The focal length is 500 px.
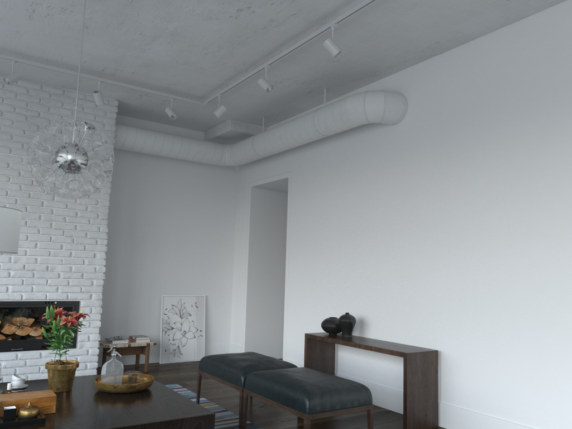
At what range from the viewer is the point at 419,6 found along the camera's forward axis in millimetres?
3706

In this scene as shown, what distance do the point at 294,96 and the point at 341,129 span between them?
878mm

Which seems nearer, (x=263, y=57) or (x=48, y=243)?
(x=263, y=57)

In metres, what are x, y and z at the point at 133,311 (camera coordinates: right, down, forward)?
(-1.97, 1.26, 6.42)

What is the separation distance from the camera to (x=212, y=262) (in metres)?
7.11

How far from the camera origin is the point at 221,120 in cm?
664

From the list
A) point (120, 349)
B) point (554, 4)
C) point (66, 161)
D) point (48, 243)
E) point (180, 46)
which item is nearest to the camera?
point (66, 161)

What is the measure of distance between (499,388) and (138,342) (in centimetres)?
406

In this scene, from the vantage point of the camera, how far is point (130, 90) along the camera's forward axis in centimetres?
561

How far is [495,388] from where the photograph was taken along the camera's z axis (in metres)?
3.74

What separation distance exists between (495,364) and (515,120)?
1.87 metres

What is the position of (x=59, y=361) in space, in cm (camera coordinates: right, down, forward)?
(-150, 97, 327)

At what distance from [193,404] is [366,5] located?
9.68 feet

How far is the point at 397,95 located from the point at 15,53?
369 cm

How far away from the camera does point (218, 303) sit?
711cm

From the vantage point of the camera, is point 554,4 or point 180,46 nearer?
point 554,4

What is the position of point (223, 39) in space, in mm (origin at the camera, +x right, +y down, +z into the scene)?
(-549, -1526, 4331)

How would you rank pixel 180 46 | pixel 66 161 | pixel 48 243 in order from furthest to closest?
pixel 48 243
pixel 180 46
pixel 66 161

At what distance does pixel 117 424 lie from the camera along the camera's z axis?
8.44 ft

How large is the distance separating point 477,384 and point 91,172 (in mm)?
3257

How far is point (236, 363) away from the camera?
4.13m

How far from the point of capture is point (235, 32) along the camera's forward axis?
418 centimetres

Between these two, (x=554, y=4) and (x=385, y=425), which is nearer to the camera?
(x=554, y=4)
